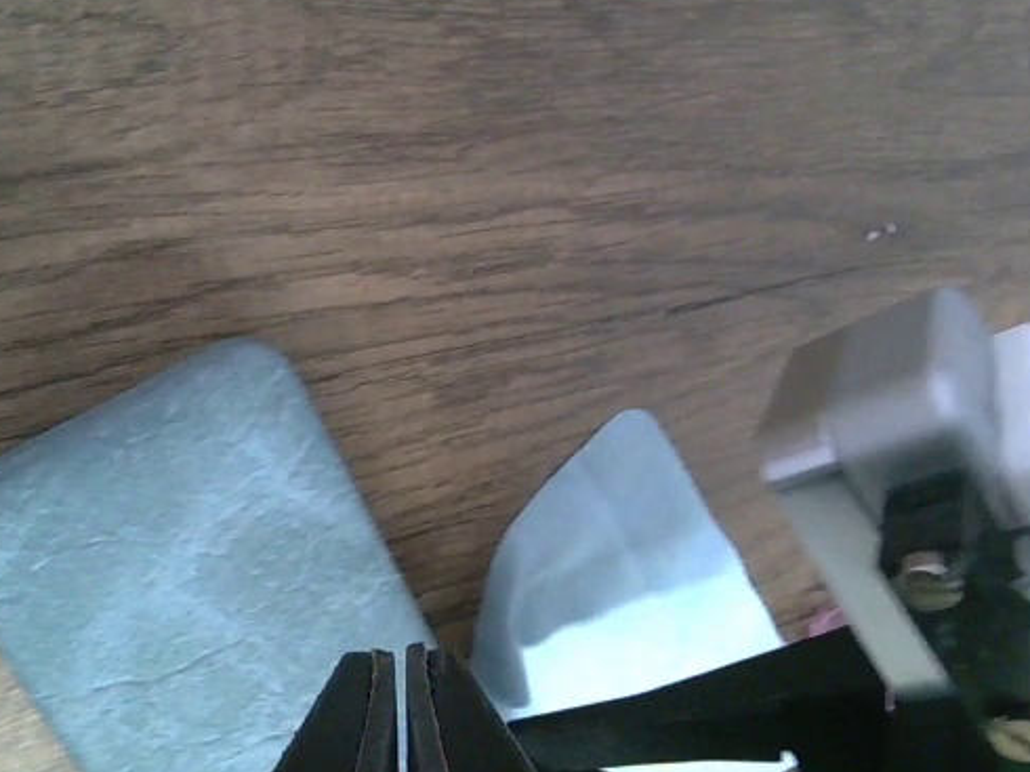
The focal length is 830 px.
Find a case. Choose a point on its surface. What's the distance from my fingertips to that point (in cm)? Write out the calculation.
Where the fingertips would meet: at (402, 696), depth ≈ 9.5 cm
Case: at (160, 600), depth ≈ 14.2 cm
Ahead = object depth − fingertip depth = 14.2 − 9.5 = 4.7 cm
Right of the fingertips ≈ -4.1 cm
Down from the fingertips ≈ 0.0 cm
Straight-line distance = √(ahead² + right² + down²) = √(4.7² + (-4.1)² + 0.0²) = 6.2 cm
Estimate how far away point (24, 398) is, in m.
0.161
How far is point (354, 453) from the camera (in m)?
0.190
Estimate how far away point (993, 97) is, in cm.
26.8
